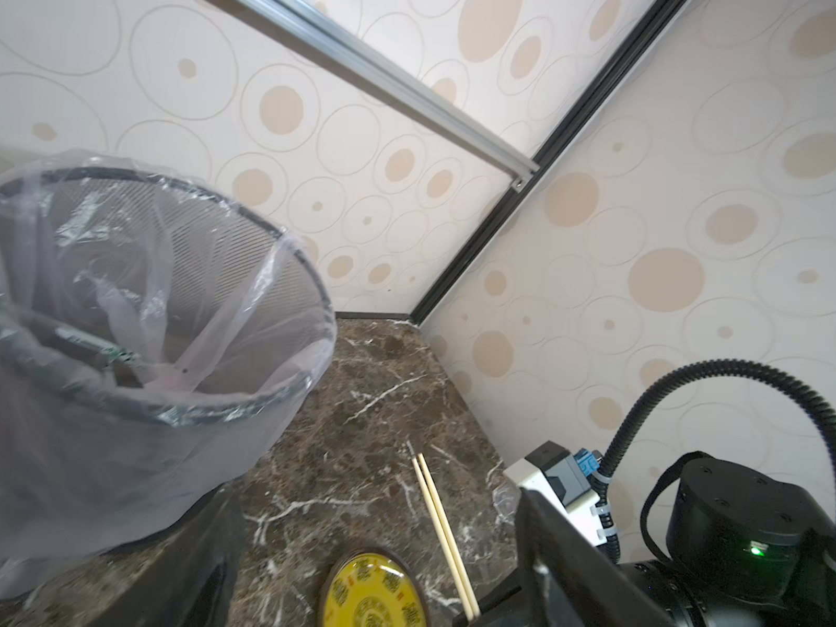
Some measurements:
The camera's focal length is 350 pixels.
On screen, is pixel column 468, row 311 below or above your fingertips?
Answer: above
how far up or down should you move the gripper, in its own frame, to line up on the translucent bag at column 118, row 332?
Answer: 7.8 cm down
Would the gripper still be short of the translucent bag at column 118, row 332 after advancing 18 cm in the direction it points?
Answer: yes
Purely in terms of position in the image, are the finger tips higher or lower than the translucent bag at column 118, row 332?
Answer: lower
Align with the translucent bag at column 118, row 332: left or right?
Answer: left
